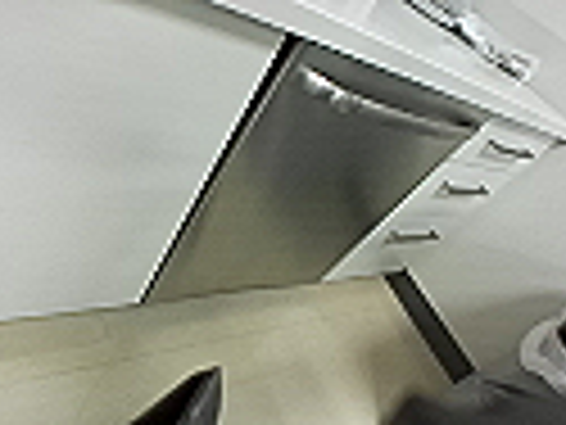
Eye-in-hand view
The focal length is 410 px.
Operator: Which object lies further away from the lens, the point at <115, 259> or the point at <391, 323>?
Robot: point at <391, 323>
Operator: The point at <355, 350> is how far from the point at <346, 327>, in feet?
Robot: 0.3
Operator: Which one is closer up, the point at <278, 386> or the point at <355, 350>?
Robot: point at <278, 386>
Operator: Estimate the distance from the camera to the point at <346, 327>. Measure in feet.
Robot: 4.8
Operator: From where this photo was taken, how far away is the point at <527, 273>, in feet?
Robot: 4.5
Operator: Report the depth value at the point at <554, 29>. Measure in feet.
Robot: 4.2
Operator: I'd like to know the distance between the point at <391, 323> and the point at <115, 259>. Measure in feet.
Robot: 3.8
